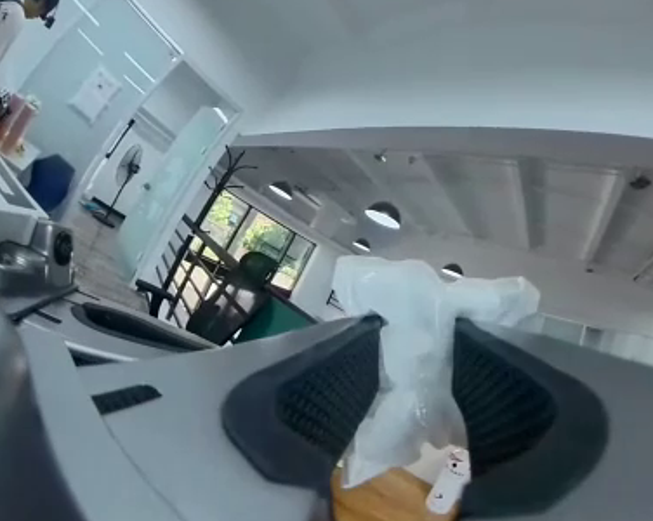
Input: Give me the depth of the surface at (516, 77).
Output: The surface at (516, 77) sits about 89 centimeters away.
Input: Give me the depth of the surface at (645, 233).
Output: The surface at (645, 233) sits about 212 centimeters away.
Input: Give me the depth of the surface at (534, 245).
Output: The surface at (534, 245) sits about 449 centimeters away.
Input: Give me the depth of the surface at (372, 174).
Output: The surface at (372, 174) sits about 514 centimeters away.
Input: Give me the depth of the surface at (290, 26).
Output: The surface at (290, 26) sits about 263 centimeters away.
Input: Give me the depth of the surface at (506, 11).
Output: The surface at (506, 11) sits about 106 centimeters away.
